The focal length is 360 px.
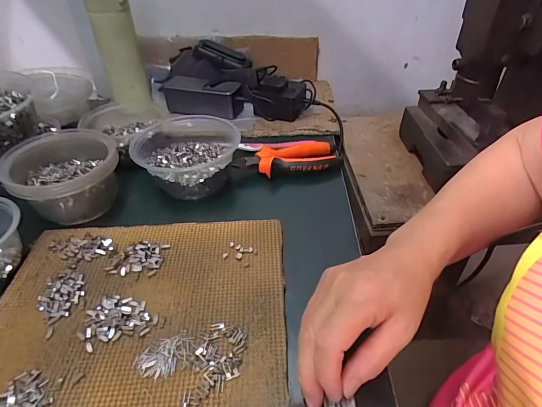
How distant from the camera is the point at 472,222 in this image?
12.09 inches

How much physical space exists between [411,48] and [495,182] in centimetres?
48.1

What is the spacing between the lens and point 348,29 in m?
0.68

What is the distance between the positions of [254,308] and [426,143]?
0.35 m

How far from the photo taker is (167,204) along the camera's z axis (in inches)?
19.82

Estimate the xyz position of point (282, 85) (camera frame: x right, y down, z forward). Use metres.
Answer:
(0.020, -0.191, 0.578)

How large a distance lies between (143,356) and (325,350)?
6.28 inches

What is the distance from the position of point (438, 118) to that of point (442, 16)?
0.29 m

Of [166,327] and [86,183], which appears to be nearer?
[166,327]

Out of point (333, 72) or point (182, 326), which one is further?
point (333, 72)

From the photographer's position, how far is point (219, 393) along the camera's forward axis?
10.83 inches

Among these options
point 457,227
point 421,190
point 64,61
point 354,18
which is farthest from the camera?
point 64,61

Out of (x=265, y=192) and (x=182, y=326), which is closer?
(x=182, y=326)

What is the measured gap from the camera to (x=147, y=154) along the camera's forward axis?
1.611 ft

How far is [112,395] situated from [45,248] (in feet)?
0.65

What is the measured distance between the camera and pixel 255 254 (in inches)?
14.90

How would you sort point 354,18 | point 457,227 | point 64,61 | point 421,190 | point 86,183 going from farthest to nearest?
1. point 64,61
2. point 354,18
3. point 421,190
4. point 86,183
5. point 457,227

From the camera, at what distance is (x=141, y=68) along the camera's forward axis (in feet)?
2.09

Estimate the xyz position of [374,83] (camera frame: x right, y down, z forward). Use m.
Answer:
(0.216, -0.248, 0.723)

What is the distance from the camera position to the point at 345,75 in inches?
32.36

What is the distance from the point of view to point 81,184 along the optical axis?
0.40 m

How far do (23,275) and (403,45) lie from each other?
0.71 meters

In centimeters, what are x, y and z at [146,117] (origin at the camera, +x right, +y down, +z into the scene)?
(-19.1, -13.3, 56.7)
